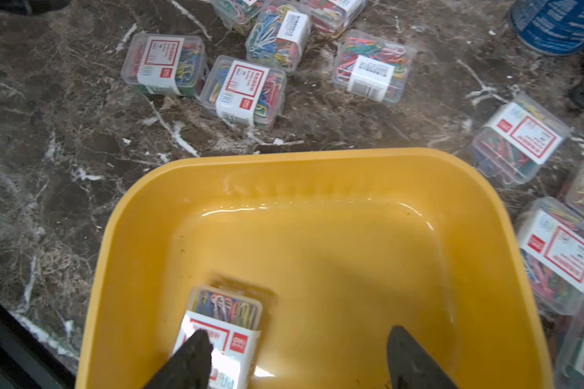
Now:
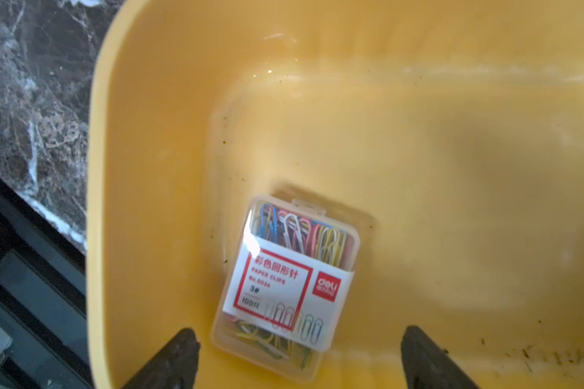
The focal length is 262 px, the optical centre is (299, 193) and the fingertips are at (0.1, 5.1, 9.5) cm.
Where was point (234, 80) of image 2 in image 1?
[188, 214]
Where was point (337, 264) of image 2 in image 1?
[248, 327]
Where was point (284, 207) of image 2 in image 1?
[215, 291]
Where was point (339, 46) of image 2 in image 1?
[249, 193]
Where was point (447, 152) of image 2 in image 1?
[317, 248]
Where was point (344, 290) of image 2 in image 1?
[250, 344]
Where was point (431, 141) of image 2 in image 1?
[308, 242]
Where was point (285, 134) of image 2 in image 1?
[220, 244]
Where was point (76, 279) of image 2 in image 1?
[45, 381]
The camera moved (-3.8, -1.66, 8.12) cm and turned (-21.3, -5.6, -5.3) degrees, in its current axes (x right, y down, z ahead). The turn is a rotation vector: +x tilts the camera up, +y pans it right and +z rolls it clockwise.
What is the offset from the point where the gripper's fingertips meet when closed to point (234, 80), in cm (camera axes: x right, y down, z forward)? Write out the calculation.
In image 1: (188, 214)
Lens distortion: small, but non-square pixels can throw off triangulation
Estimated depth: about 13.3 cm
Right of the camera: about -3.3 cm
Down from the camera: about -5.4 cm
Offset = (right, down, depth) - fingertips = (-3.3, -5.4, 13.3) - (0.1, 5.1, 9.5) = (-3.4, -10.5, 3.8) cm
Between the fingers? no
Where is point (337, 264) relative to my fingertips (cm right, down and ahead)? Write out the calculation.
In image 1: (248, 327)
Lens distortion: small
With the camera's turn undone = (248, 327) rotated by (21.3, 5.6, 5.3) degrees = (272, 215)
Shift in x = 272 - 337 = -65 px
Pixels from centre = 272 - 299 = -27 px
Depth = (focal length * move right - pixels from centre * move ahead) / shift = (262 * (-3.8) - (-27) * 8.12) / (-65) = (-995.6 - (-219.24)) / (-65) = -776.36 / (-65) = 11.9 cm
Right of the camera: about 1.7 cm
Down from the camera: about 3.0 cm
Offset = (right, down, depth) - fingertips = (1.7, 3.0, 11.9) - (0.1, 5.1, 9.5) = (1.6, -2.1, 2.4) cm
Between the fingers? no
